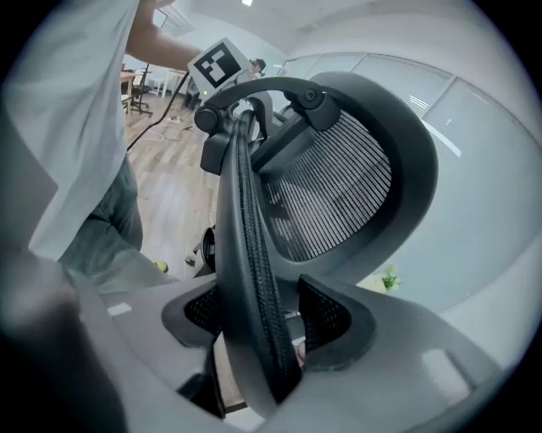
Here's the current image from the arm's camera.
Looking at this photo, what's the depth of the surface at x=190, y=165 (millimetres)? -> That's 1373 mm.
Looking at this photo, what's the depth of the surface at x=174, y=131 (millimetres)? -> That's 1562 mm.
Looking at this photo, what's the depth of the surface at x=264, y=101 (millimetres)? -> That's 205 mm.
